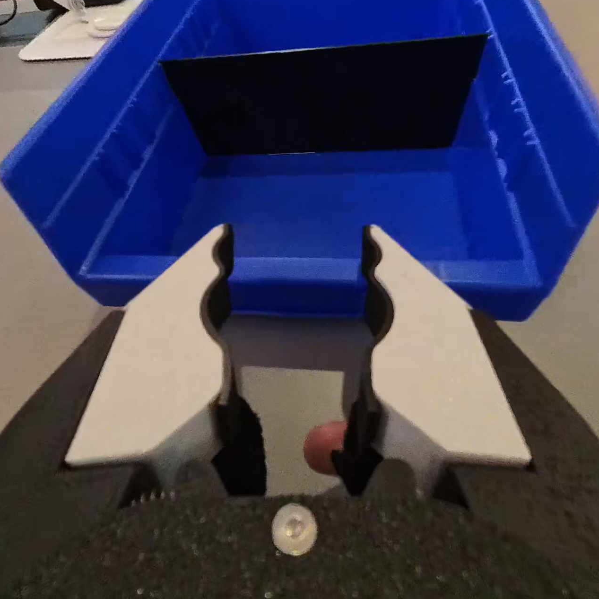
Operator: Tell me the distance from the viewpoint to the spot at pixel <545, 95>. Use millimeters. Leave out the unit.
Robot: 143
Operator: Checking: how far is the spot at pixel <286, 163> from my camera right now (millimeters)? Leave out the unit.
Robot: 276
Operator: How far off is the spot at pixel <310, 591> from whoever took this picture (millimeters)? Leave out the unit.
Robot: 48
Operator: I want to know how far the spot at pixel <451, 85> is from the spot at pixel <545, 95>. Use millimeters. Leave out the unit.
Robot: 92
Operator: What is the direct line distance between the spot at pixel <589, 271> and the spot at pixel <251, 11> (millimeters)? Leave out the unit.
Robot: 325
